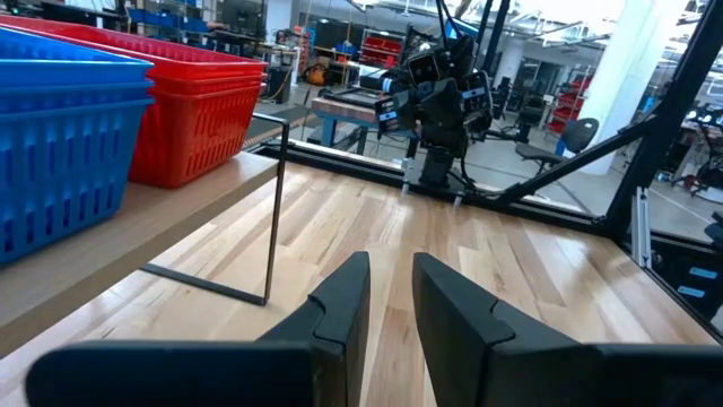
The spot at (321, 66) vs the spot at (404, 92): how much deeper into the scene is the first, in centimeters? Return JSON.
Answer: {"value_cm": 342.9}
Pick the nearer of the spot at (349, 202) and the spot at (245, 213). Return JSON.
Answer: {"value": "spot at (245, 213)"}
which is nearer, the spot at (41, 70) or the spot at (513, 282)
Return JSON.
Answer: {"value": "spot at (41, 70)"}
